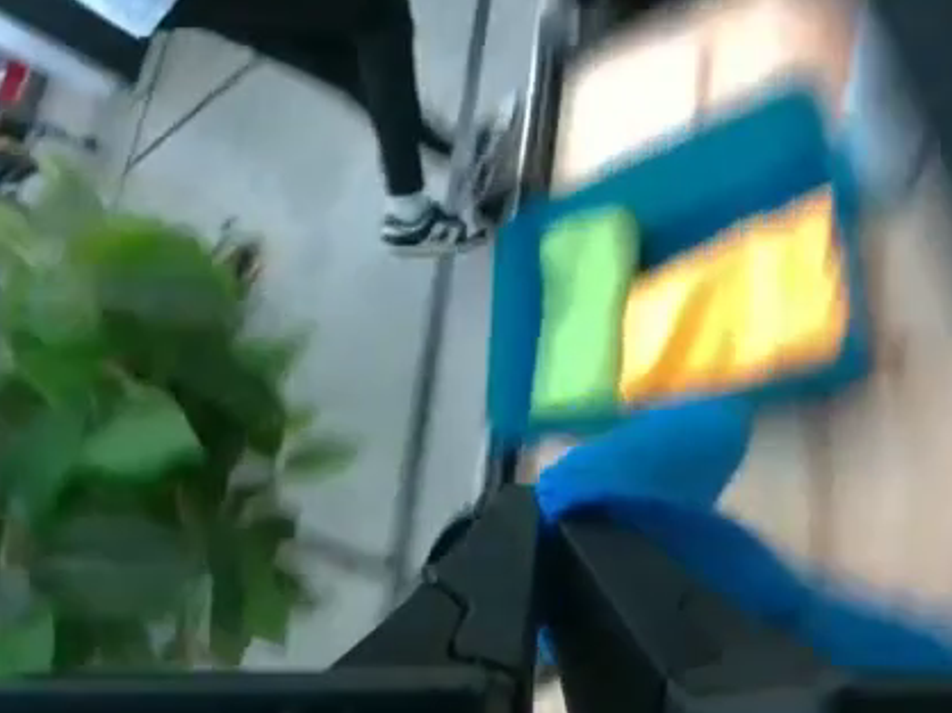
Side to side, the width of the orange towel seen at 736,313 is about 13.9 centimeters.
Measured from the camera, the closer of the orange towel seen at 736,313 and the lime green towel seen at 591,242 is the orange towel.
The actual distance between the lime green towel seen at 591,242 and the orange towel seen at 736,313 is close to 13.4 centimeters.
